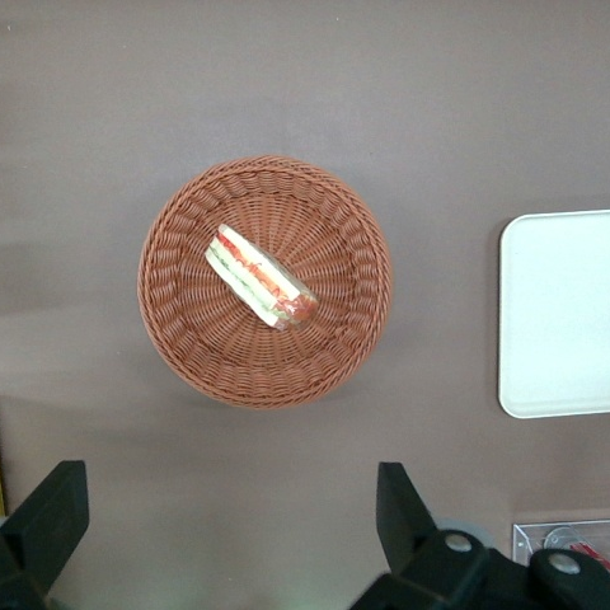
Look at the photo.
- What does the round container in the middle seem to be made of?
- It looks like woven wicker or a similar woven material.
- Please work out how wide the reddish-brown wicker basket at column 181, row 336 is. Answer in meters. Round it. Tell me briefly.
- I'd put it at 0.29m.
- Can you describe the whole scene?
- A round, woven brown basket holding a wrapped sandwich sits on a plain grey surface. A white tray with rounded corners is partly in view on the right, and a clear container is partly visible at the lower right. Black gripper fingers reach in from the bottom of the frame.
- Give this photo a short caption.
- Wrapped sandwich in a round basket
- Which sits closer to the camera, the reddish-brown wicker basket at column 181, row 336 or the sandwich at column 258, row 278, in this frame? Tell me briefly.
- It's the sandwich.
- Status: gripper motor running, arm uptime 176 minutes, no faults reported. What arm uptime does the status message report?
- The reported arm uptime is 176 minutes.
